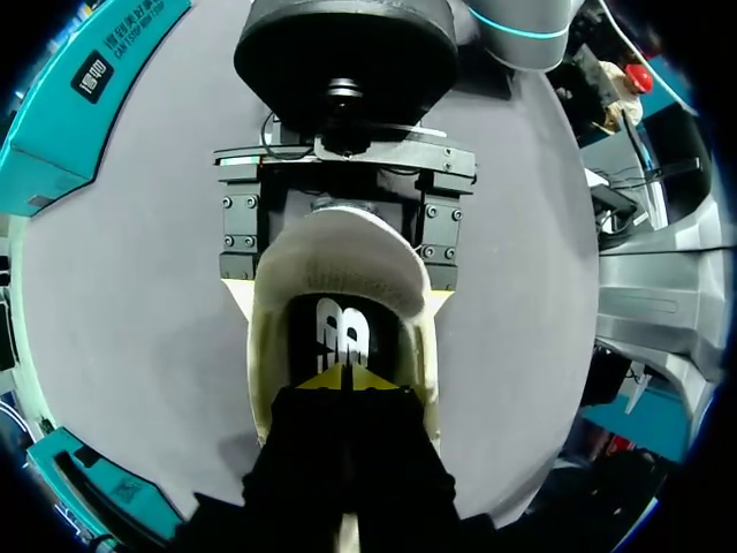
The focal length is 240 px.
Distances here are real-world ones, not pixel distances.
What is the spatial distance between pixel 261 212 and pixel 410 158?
79 mm

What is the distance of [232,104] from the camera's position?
0.15 metres

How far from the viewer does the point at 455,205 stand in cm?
11.5

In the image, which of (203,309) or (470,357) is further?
(470,357)

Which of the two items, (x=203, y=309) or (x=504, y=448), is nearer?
(x=203, y=309)

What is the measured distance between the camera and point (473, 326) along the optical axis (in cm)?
18.2

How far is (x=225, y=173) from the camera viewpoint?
10.3 centimetres

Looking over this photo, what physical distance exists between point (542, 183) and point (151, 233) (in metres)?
0.38

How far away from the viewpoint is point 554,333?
198 mm

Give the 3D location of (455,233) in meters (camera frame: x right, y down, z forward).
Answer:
(0.049, -0.022, 0.118)

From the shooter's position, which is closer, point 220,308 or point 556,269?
point 220,308

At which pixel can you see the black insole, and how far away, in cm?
(343,327), 12.6 cm

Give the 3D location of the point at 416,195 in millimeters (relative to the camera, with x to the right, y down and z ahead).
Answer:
(43, -61, 174)

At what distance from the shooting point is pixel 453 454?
18.4 cm

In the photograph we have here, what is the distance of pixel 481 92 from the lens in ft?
0.61

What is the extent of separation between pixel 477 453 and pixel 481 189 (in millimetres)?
267

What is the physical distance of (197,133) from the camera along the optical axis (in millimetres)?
148

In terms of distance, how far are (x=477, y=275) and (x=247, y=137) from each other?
216 millimetres
